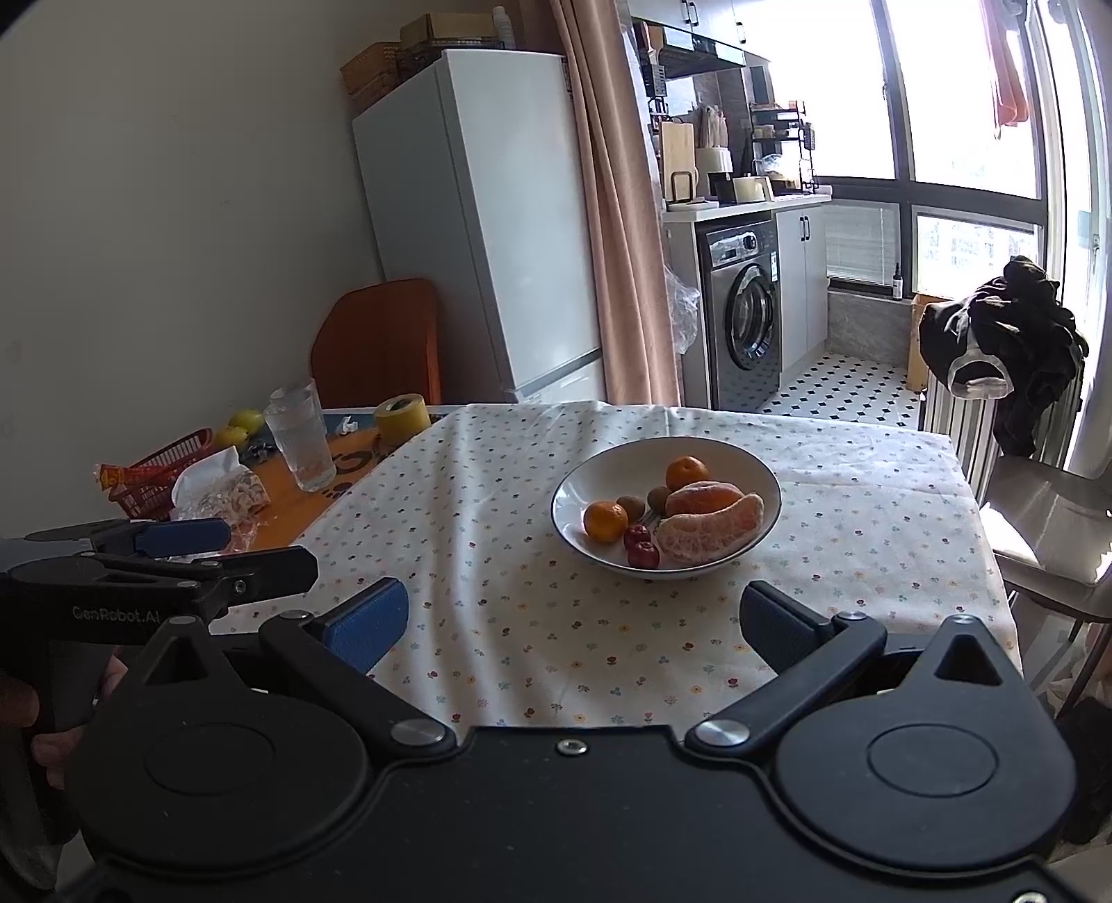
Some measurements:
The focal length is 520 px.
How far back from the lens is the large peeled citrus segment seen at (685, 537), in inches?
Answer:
Maybe 16.3 inches.
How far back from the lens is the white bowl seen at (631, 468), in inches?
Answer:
Maybe 20.7 inches.
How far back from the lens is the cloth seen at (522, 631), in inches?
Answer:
Maybe 15.4 inches.
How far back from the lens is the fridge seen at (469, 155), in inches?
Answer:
Maybe 39.3 inches.
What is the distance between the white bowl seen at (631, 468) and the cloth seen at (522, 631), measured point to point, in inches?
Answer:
Looks like 8.3 inches.
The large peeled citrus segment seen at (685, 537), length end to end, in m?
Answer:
Approximately 0.087 metres.
